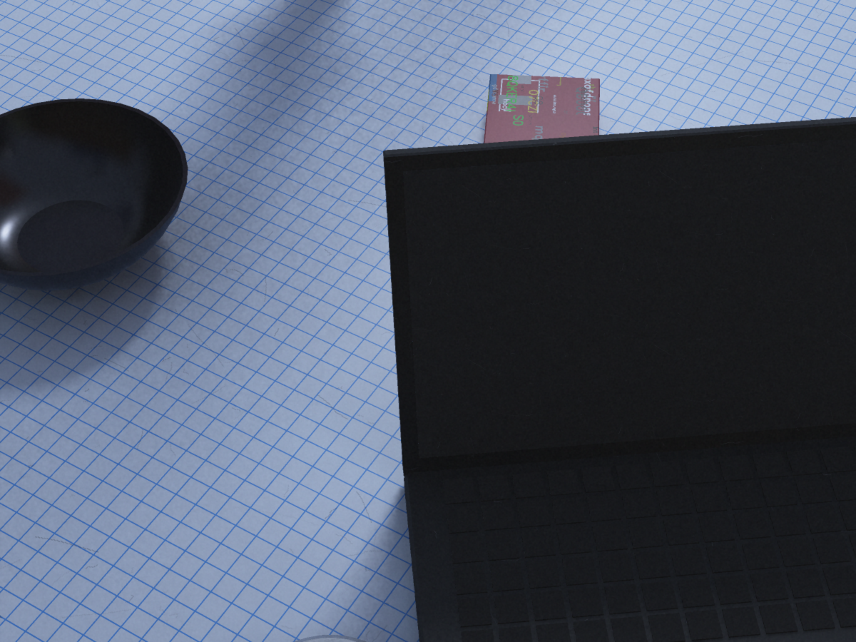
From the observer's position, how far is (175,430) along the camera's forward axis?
87.2cm

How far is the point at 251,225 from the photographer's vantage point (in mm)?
986

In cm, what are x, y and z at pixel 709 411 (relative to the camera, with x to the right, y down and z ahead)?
(15.3, 4.9, 83.1)

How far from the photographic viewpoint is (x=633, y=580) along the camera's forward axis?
0.786 meters

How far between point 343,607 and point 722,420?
23.0 cm

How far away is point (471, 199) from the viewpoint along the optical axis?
76.1 cm

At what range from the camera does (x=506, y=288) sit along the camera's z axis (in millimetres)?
786

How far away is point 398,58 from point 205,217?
0.205 metres

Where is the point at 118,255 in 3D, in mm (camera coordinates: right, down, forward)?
(-182, -38, 897)

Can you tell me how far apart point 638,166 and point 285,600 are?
0.288 m

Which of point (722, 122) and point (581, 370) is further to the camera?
point (722, 122)

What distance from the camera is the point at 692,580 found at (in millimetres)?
784

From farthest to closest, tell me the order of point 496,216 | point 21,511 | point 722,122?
point 722,122, point 21,511, point 496,216

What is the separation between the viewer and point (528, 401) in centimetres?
81.9

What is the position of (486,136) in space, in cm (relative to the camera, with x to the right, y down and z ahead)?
(3.8, -12.1, 100.0)

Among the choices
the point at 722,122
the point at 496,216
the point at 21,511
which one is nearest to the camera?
the point at 496,216

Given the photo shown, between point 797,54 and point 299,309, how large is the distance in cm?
42.4

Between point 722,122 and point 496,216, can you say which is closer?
point 496,216

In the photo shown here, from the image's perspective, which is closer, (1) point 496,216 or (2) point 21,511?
(1) point 496,216

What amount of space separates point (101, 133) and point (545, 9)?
349 mm

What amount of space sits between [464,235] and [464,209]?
0.57 inches

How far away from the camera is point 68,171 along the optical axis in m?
1.005

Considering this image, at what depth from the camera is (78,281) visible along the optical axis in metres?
0.904
